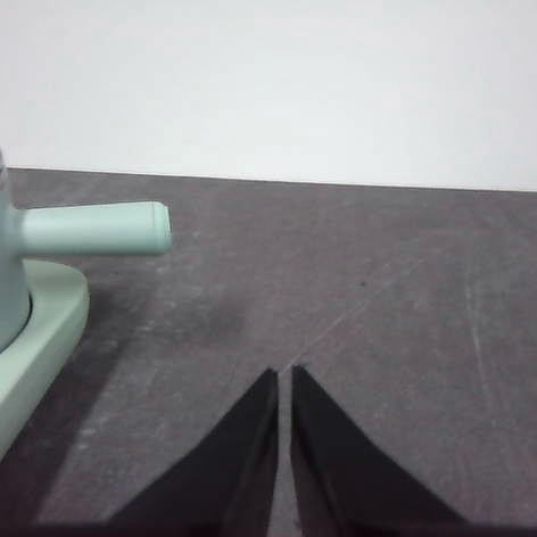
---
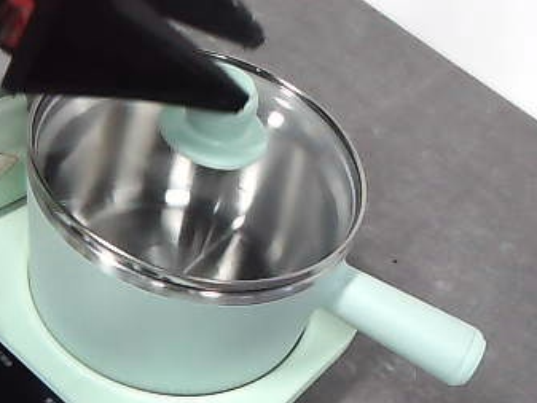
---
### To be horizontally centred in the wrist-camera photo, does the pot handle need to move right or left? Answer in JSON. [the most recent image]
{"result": "left"}

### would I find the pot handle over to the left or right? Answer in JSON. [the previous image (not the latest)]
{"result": "left"}

